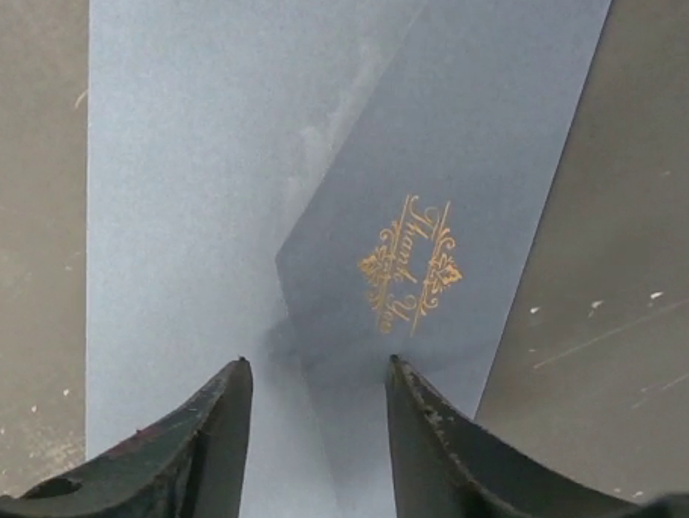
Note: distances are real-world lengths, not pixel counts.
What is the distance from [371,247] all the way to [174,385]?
0.233ft

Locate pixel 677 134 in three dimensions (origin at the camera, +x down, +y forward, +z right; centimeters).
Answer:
(-2.7, 12.9, 7.2)

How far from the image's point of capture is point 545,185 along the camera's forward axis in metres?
0.136

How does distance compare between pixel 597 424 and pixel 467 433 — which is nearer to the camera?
pixel 467 433

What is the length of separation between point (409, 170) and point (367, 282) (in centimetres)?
3.0

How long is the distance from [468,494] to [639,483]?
115 millimetres

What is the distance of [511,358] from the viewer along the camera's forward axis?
152 millimetres

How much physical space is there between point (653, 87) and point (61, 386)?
174 mm

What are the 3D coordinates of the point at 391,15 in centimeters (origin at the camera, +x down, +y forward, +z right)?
(-5.1, 12.9, 1.0)

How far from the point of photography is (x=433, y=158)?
0.138 m

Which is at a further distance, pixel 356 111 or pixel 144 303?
pixel 144 303

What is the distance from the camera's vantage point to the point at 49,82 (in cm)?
14.4

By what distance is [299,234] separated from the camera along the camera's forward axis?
14.8 cm

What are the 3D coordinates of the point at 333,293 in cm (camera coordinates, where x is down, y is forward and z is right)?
(0.9, 15.2, -0.3)

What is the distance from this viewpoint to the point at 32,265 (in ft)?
0.529

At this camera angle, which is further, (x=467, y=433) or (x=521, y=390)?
(x=521, y=390)

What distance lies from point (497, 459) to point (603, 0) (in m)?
0.094

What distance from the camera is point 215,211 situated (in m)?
0.148

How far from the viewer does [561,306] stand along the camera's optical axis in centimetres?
14.5

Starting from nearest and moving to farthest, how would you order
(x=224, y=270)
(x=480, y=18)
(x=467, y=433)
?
1. (x=467, y=433)
2. (x=480, y=18)
3. (x=224, y=270)

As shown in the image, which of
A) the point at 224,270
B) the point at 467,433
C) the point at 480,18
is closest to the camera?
the point at 467,433

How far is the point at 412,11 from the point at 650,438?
0.122m

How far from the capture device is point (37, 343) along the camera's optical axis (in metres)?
0.170
